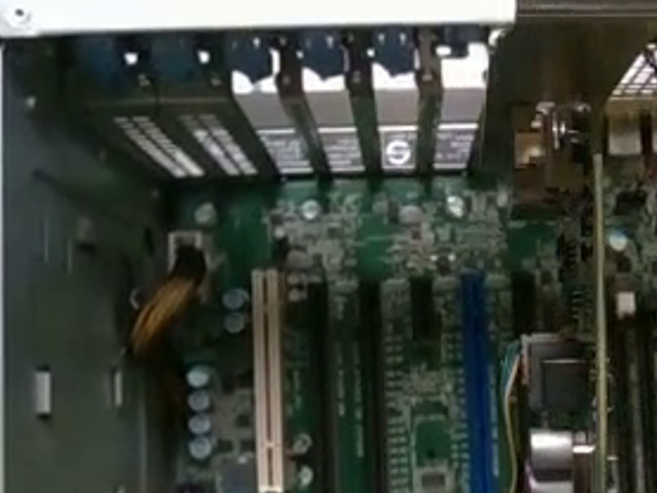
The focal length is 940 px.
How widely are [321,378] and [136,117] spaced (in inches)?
5.16

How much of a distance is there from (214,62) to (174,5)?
3.9 centimetres

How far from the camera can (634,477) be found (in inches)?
13.98

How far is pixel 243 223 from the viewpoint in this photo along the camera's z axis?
38.5cm

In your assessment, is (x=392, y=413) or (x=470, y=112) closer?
(x=470, y=112)

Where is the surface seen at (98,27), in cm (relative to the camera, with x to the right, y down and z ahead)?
(-5.5, -5.3, 24.1)

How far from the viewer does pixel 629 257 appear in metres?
0.370

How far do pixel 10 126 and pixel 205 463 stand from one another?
169 mm

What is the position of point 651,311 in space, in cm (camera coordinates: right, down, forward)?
(12.7, 2.6, 35.5)

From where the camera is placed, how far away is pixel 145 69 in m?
0.279

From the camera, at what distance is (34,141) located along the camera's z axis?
0.862 ft

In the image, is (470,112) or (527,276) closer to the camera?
(470,112)

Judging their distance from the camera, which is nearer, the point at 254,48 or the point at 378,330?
the point at 254,48

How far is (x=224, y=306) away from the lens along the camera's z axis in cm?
37.8

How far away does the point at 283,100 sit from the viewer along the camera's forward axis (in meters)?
0.282

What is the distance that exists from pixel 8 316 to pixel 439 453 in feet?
0.606

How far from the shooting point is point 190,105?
0.934 feet

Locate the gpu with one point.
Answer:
[601,378]
